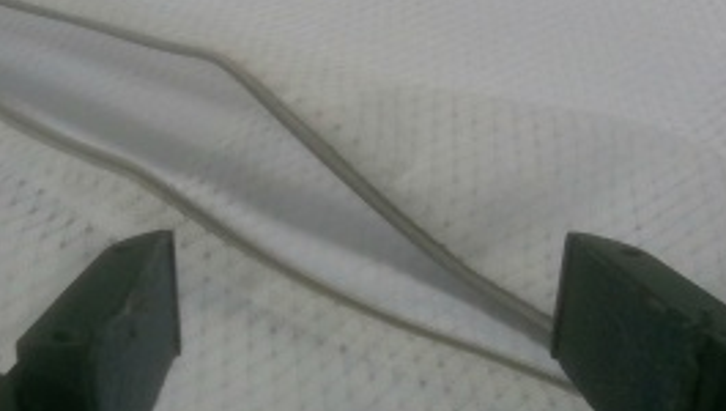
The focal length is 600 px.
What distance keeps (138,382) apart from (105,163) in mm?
135

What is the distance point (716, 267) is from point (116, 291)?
167 mm

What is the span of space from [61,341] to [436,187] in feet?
0.46

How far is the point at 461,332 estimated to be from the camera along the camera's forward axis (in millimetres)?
169

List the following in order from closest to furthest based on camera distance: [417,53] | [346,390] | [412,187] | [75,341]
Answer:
1. [75,341]
2. [346,390]
3. [412,187]
4. [417,53]

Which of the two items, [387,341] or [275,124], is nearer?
[387,341]

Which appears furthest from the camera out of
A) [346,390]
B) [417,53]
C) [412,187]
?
[417,53]

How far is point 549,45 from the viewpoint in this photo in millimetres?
255

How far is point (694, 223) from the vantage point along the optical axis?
185 mm

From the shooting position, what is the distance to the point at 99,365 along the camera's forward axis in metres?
0.07

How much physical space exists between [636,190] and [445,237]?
0.06 metres

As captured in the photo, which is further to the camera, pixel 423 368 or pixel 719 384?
pixel 423 368

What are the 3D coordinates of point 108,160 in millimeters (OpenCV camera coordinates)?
(-86, -15, 195)

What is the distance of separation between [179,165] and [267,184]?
3.3 cm

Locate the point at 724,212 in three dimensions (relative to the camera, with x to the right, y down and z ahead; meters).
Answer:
(0.108, 0.002, 0.188)

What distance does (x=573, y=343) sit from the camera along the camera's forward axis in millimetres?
99

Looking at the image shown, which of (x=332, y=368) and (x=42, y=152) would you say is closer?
(x=332, y=368)

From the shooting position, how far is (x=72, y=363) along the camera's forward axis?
0.208 ft

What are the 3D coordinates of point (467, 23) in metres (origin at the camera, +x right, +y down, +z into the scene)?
(0.044, -0.078, 0.263)

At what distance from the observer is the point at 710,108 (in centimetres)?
23.1

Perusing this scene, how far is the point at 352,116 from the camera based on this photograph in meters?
0.20

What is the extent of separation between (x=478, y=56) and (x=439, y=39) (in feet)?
0.06

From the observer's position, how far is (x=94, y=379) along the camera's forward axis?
0.212ft
